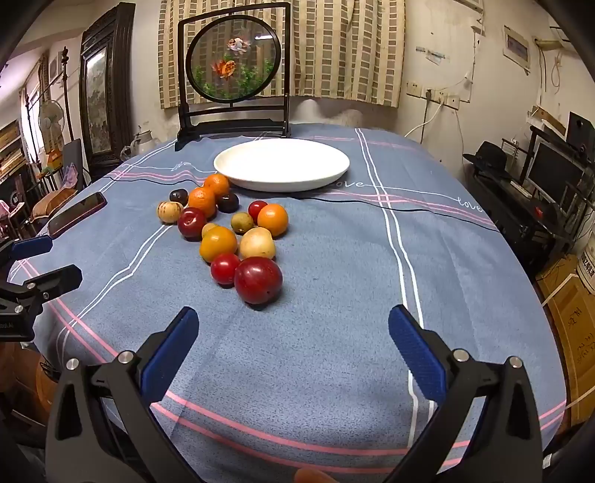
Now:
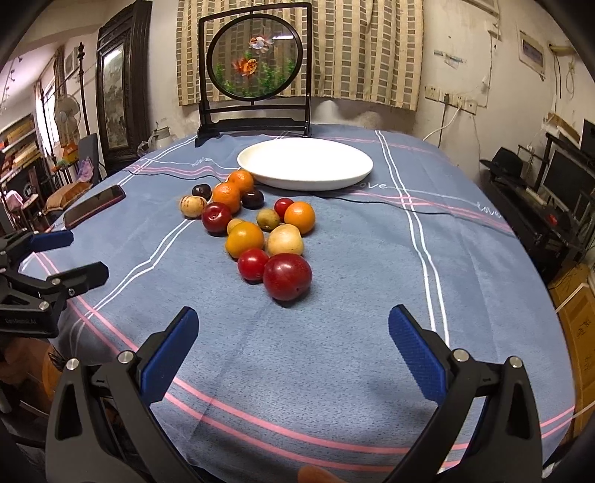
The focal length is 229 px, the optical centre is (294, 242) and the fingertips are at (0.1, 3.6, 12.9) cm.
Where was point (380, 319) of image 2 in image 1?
[353, 320]
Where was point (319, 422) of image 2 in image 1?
[289, 424]
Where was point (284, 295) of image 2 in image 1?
[255, 299]
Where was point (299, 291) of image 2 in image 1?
[270, 294]
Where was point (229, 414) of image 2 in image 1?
[203, 416]
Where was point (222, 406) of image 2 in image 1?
[197, 408]
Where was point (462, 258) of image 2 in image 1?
[441, 255]
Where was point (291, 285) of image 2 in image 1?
[262, 289]
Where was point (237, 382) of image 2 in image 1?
[210, 385]
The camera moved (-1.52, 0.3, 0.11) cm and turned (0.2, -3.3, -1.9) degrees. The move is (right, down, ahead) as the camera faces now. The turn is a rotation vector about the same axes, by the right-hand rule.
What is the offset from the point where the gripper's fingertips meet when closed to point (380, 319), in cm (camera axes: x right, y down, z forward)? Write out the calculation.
Same point in image 1: (353, 320)
Lens distortion: too large to triangulate
Estimated depth ≈ 17.8 cm
Right of the camera ≈ 7.3 cm
Down from the camera ≈ 6.6 cm
From the fingertips = (right, down, depth) − fingertips = (7.3, 6.6, 17.8) − (0.1, 3.6, 12.9) = (7.2, 3.0, 4.9) cm
If I closed now, would that point be between the fingertips? no
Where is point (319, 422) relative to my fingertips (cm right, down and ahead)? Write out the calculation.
Same point in image 1: (289, 424)
Lens distortion: too large to triangulate
Estimated depth ≈ 11.0 cm
Right of the camera ≈ 1.5 cm
Down from the camera ≈ 11.3 cm
From the fingertips = (right, down, depth) − fingertips = (1.5, 11.3, 11.0) − (0.1, 3.6, 12.9) = (1.4, 7.7, -1.9) cm
If I closed now, would that point be between the fingertips? no
